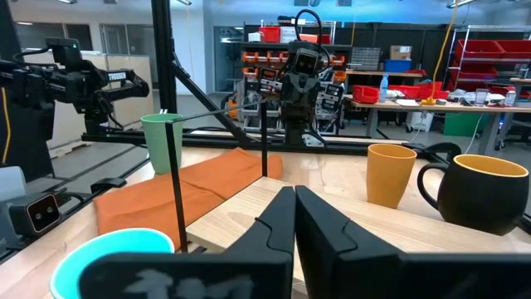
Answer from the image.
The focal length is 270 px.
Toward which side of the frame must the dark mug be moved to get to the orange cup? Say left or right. left
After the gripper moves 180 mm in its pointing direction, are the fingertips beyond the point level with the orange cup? no
